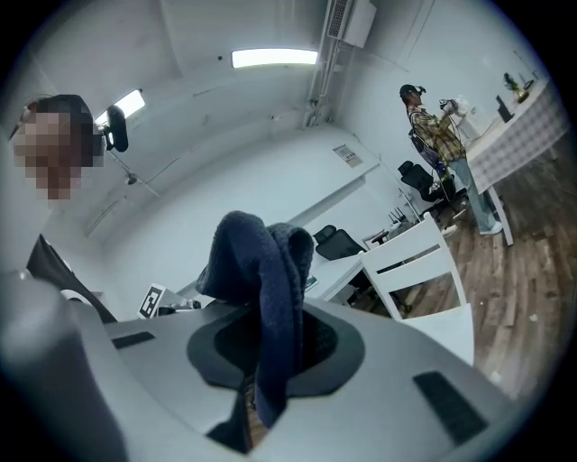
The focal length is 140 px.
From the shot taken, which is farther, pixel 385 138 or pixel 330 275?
pixel 385 138

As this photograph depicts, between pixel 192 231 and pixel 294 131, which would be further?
pixel 294 131

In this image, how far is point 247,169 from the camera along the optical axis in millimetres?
2022

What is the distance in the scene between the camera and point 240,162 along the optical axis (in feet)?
6.72

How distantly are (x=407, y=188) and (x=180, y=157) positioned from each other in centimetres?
398.3

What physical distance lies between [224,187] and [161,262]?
141.0cm

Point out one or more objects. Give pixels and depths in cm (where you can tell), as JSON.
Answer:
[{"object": "chair", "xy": [424, 272]}, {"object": "cloth", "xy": [267, 281], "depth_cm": 6.4}]

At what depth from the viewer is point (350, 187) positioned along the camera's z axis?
2.23m

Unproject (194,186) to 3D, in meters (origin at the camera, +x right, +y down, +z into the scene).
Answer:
(-1.385, -0.701, 1.856)

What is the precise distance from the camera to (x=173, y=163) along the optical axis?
157.4 cm

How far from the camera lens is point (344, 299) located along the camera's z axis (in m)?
1.73

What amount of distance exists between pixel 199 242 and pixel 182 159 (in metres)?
1.27

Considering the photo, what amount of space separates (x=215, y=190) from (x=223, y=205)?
28.4cm

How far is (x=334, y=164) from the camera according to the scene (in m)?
2.20

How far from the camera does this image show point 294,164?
6.971 ft

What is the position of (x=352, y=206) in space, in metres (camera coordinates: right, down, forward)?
(1.137, -0.418, 2.114)

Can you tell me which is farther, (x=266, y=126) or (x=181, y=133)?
(x=266, y=126)

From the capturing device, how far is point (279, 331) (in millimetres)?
62
